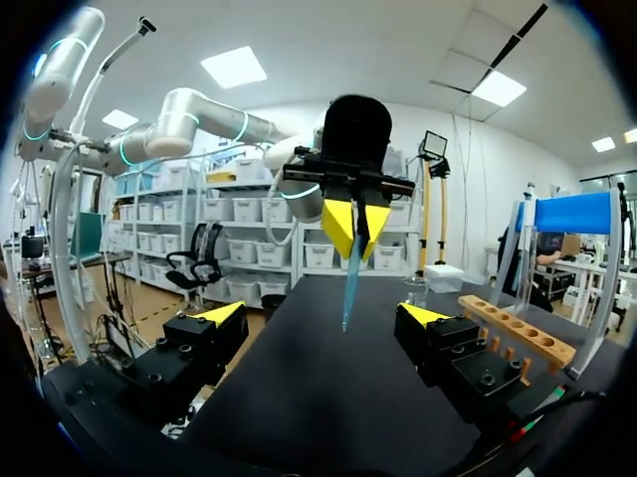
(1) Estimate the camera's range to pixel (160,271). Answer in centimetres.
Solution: 214 cm.
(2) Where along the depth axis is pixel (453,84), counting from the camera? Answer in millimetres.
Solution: 1626 mm.
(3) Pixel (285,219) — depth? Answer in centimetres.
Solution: 197 cm.
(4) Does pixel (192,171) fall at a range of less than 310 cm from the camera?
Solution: Yes.
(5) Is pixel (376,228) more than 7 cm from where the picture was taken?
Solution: Yes.
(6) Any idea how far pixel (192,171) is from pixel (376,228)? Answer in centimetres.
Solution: 270 cm.
